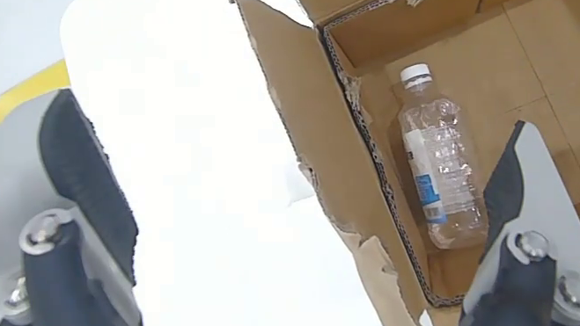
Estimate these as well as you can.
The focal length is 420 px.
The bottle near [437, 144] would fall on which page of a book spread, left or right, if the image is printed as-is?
right

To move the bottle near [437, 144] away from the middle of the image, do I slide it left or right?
right

